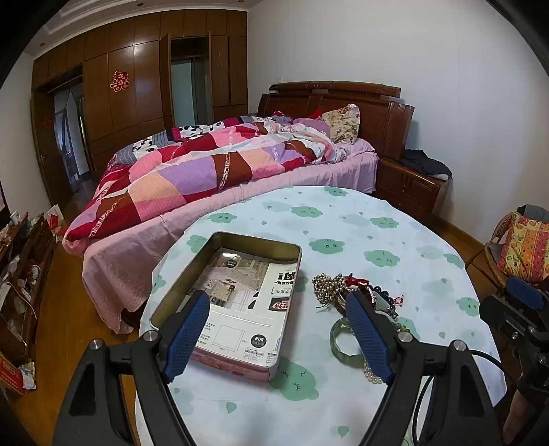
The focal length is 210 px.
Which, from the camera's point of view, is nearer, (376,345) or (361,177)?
(376,345)

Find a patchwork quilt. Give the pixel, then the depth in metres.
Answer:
[206, 165], 0.887 metres

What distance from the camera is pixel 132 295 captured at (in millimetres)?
744

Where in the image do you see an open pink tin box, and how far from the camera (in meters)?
[240,302], 0.286 meters

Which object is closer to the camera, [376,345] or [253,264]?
[376,345]

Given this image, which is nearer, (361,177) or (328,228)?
(328,228)

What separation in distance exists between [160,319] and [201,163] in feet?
2.709

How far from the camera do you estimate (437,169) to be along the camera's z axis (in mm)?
1168

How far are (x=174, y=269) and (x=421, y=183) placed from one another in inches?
59.31

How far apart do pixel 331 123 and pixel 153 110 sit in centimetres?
250.6

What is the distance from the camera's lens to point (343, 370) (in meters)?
0.204

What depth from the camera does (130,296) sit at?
73.7 centimetres

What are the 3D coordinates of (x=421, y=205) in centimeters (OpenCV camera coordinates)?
(101.9, -21.8, 123.0)

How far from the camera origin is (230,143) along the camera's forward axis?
1.140 m

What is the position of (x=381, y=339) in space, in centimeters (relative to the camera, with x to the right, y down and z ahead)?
(4.0, 4.0, 6.7)

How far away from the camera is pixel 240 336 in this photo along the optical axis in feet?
0.787

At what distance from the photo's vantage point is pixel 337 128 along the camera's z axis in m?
1.499

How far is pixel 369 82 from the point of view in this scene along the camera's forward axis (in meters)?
1.438

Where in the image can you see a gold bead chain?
(324,283)

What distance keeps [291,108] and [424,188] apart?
1.691m
